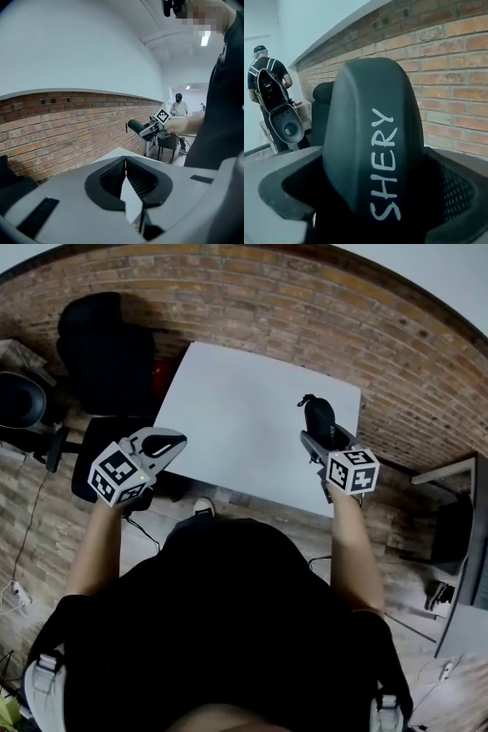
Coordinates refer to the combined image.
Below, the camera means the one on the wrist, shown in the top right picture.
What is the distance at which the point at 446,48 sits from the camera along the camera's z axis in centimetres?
37.6

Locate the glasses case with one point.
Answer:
(373, 162)

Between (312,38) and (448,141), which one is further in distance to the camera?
(312,38)

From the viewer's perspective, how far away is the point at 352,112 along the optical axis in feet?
0.289

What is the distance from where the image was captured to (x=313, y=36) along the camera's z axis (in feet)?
2.741

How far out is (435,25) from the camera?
1.163 feet

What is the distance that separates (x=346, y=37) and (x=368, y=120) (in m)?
0.902

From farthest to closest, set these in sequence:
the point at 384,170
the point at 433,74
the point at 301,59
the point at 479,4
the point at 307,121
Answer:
the point at 307,121 > the point at 301,59 > the point at 433,74 > the point at 479,4 > the point at 384,170

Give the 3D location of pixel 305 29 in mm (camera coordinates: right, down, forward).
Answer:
(-545, -763, 908)

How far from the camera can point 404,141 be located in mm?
77

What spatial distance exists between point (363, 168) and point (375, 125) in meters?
0.026

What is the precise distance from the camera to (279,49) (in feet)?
6.982

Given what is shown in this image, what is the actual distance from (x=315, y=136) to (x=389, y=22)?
995 mm

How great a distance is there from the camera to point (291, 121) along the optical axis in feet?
5.007

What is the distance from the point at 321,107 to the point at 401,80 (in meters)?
1.041

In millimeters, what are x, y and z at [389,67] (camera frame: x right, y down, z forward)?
(17, -40, 91)

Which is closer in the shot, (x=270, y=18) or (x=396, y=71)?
(x=396, y=71)

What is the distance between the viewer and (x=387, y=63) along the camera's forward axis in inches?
3.66
